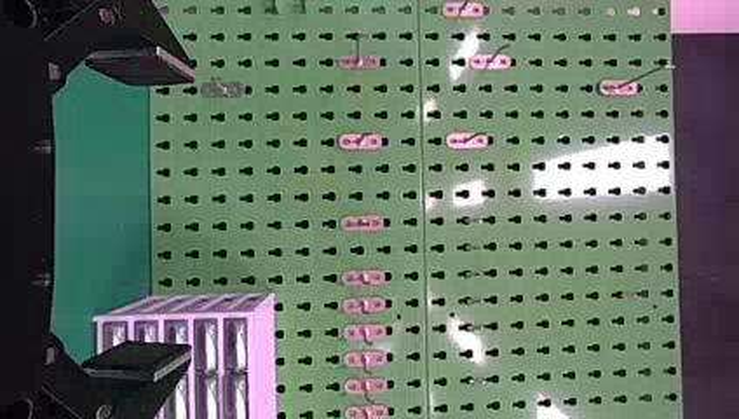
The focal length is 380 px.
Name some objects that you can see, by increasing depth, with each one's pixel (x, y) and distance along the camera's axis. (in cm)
- pink pegboard hook: [368, 384]; 68.2 cm
- pink pegboard hook: [370, 358]; 68.3 cm
- pink pegboard hook: [368, 304]; 68.4 cm
- pink pegboard hook: [351, 142]; 68.5 cm
- pink pegboard hook: [352, 332]; 68.5 cm
- pink pegboard hook: [365, 222]; 68.6 cm
- pink pegboard hook: [351, 278]; 68.7 cm
- pink pegboard hook: [345, 61]; 69.1 cm
- green pegboard: [443, 217]; 69.2 cm
- pink pegboard hook: [455, 140]; 69.5 cm
- pink pegboard hook: [480, 61]; 70.1 cm
- pink pegboard hook: [607, 88]; 70.9 cm

